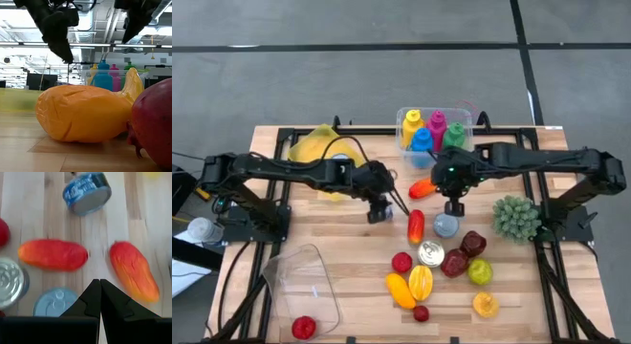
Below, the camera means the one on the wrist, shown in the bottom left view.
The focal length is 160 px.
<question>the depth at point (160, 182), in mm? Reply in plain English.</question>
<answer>Looking through the camera, point (160, 182) is about 347 millimeters away.</answer>
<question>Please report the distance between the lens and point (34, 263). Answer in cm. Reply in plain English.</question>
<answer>The distance from the camera to point (34, 263) is 26.0 centimeters.</answer>
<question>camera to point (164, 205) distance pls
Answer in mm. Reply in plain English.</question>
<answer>In this image, the depth of point (164, 205) is roughly 338 millimeters.</answer>
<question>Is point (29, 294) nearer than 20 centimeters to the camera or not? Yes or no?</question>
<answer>no</answer>
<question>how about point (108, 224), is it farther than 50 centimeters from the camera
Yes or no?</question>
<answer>no</answer>
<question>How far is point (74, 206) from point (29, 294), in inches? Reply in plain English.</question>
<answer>Point (29, 294) lies at a distance from point (74, 206) of about 7.2 inches.</answer>
